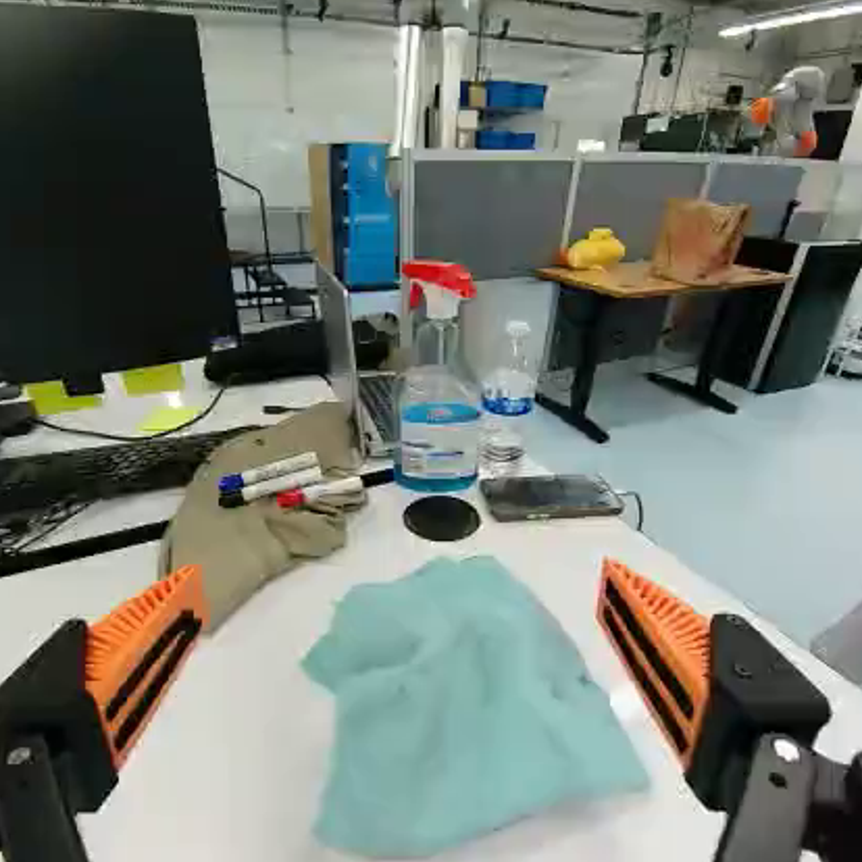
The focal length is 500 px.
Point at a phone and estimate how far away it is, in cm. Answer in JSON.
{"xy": [531, 498], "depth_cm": 60.1}
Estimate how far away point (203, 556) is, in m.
0.501
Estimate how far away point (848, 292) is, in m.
2.876
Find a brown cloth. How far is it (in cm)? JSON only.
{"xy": [698, 240], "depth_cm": 215.6}
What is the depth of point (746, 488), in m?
2.111
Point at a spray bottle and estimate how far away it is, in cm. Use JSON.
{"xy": [440, 404], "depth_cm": 57.5}
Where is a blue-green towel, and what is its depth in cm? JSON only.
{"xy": [475, 723], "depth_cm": 34.2}
